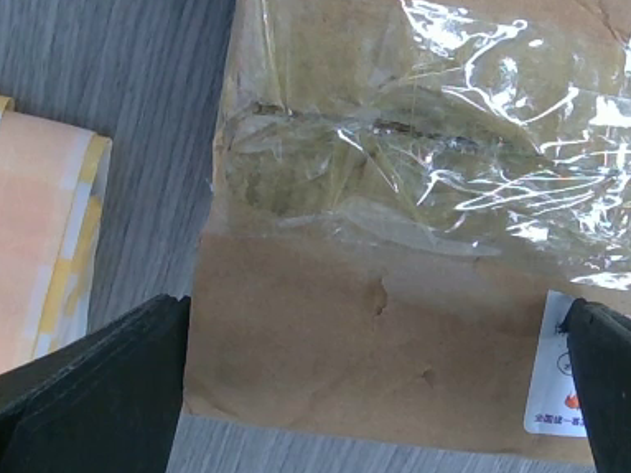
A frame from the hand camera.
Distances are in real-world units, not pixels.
Q1. how far is it the spot at (208, 43) to the spot at (101, 38)
A1. about 3.3 cm

Q2. Given 20 cm, is the spot at (206, 355) nearer the camera than that?
A2. yes

Q3. Camera-to-spot at (208, 43) range?
A3. about 21.0 cm

